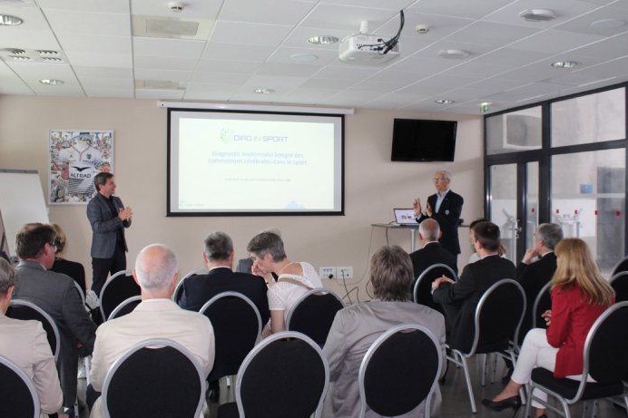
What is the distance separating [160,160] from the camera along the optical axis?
7010 mm

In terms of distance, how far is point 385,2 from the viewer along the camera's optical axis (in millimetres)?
3511

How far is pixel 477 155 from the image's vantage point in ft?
27.2

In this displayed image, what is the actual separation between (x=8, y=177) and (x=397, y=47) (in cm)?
494

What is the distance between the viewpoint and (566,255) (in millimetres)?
2861

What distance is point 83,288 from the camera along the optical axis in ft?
12.2

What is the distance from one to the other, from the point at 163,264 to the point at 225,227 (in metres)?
5.12

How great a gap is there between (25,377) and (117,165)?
5417 mm

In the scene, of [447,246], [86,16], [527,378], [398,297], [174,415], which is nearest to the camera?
[174,415]

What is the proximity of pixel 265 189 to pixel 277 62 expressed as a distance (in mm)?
2569

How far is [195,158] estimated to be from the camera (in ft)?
23.3

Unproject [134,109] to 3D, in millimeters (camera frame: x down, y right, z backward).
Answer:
(-1350, -2422, -6917)

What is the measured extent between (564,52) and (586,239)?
2.71 meters

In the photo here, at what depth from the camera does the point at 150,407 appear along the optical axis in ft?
6.26

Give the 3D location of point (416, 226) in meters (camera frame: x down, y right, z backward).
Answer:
(0.24, 1.44, -7.14)

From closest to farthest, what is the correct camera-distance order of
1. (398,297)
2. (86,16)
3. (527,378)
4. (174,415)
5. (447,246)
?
(174,415)
(398,297)
(527,378)
(86,16)
(447,246)

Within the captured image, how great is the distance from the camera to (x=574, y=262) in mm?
2800

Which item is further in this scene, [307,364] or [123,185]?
[123,185]

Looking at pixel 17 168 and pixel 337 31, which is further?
pixel 17 168

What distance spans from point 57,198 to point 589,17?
6.26 metres

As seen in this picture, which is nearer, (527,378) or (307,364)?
(307,364)

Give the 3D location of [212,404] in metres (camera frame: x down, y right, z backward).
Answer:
(1.36, -0.70, -3.57)

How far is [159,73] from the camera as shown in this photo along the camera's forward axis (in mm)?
5587
